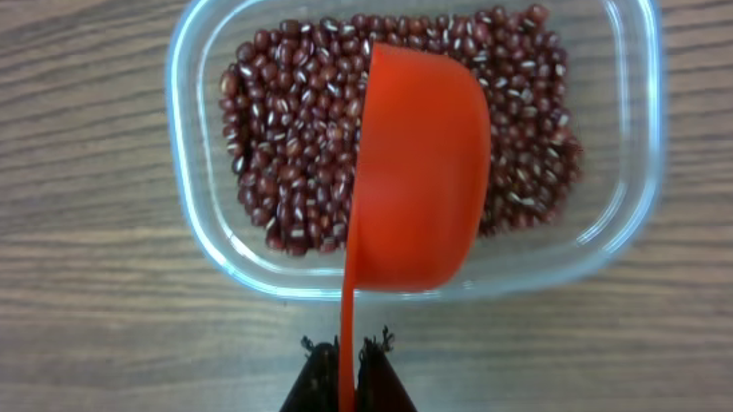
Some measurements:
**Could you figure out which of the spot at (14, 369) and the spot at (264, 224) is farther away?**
The spot at (14, 369).

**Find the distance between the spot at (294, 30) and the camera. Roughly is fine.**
17 cm.

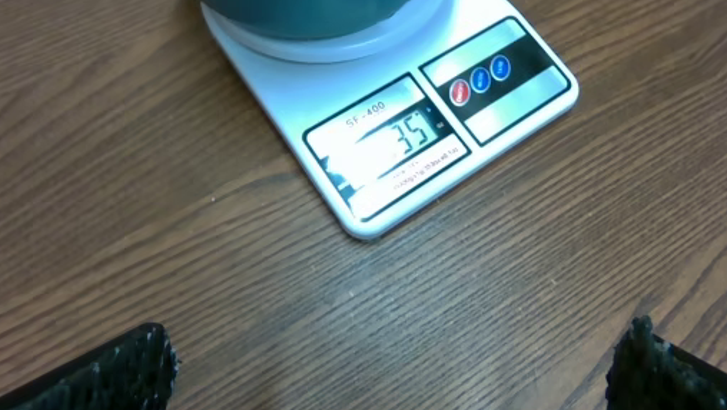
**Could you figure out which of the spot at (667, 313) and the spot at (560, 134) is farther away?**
The spot at (560, 134).

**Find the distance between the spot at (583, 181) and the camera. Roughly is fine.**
24 cm.

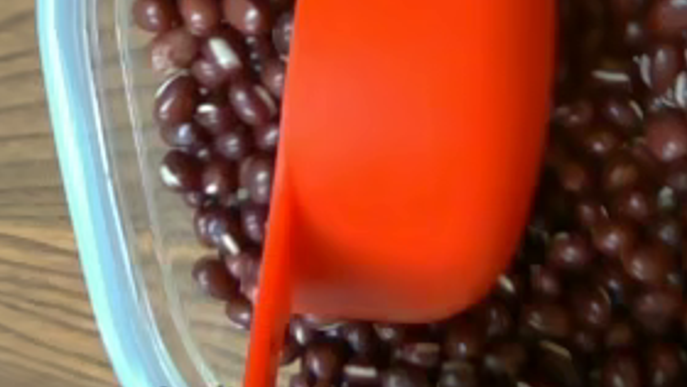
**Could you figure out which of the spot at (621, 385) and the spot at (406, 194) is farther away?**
The spot at (621, 385).

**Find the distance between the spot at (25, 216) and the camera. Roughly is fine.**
25 cm.

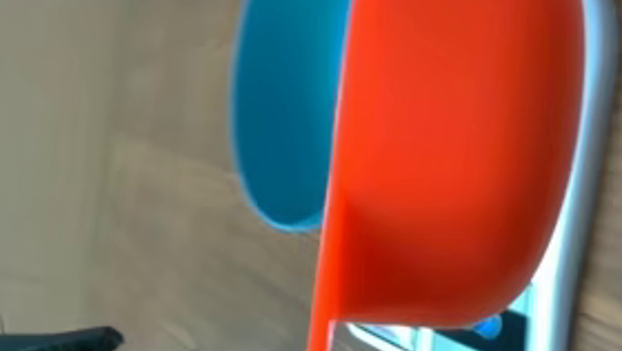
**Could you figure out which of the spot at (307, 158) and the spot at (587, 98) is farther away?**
The spot at (307, 158).

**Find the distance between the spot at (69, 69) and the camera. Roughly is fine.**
101 cm.

